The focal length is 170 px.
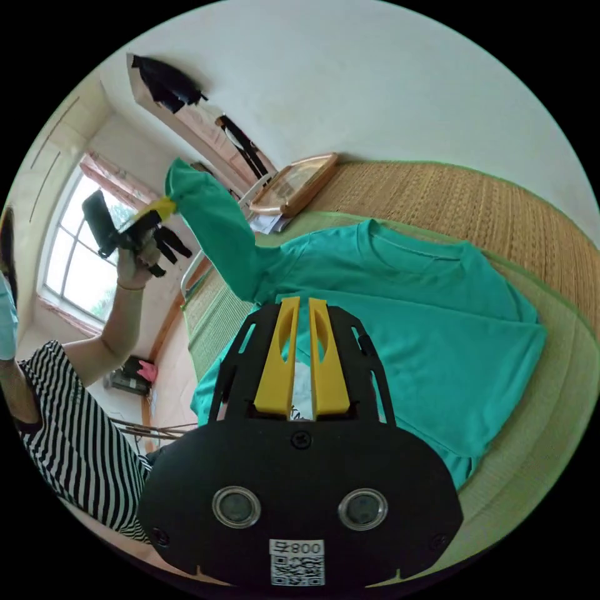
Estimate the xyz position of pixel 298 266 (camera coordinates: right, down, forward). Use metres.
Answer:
(-0.008, -0.109, 0.478)

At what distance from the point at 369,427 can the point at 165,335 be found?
4.470 metres

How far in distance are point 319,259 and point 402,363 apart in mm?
314

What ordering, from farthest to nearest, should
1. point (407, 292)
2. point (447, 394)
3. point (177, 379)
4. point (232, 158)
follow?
point (177, 379)
point (232, 158)
point (407, 292)
point (447, 394)

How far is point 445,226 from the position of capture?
283 mm

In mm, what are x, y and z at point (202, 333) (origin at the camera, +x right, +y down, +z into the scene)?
(-417, 115, 663)

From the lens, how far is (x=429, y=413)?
0.630 feet

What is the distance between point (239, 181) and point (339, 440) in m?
2.345

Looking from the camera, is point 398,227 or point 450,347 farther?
point 398,227

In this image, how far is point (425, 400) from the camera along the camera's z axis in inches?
8.06

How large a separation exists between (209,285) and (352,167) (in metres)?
0.851

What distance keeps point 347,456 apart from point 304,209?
701 millimetres

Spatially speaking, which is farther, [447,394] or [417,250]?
[417,250]

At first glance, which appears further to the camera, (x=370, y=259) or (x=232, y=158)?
(x=232, y=158)

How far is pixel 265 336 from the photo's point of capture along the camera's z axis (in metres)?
0.086

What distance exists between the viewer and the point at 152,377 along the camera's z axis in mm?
2879

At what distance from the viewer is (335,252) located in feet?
1.391

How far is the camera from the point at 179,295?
10.062ft

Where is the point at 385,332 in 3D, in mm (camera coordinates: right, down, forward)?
(149, 47, 288)

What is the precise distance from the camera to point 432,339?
0.237 meters

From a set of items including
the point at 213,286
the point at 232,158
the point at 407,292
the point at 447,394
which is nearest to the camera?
the point at 447,394

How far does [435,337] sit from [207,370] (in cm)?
60.1

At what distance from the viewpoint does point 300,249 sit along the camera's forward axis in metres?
0.508
